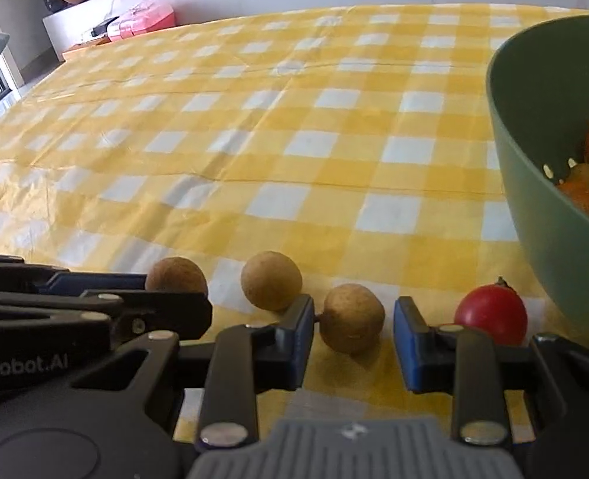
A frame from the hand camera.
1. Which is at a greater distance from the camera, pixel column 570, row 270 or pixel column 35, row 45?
pixel column 35, row 45
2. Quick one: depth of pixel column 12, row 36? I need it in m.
2.116
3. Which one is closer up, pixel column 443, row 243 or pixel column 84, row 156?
pixel column 443, row 243
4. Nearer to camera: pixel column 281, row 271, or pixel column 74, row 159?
pixel column 281, row 271
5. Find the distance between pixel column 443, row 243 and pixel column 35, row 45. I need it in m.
2.984
